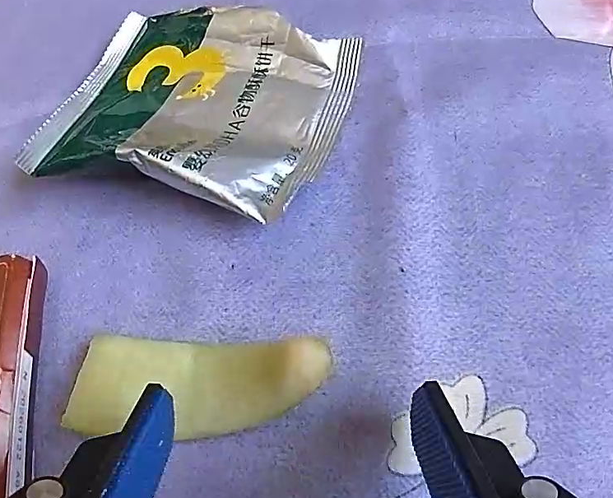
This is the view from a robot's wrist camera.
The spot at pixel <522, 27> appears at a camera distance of 19 centimeters.
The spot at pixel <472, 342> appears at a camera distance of 14 centimeters.
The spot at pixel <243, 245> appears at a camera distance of 17 centimeters.
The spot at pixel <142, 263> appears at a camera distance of 17 centimeters.
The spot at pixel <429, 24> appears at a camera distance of 20 centimeters.
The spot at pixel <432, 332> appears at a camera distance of 14 centimeters.
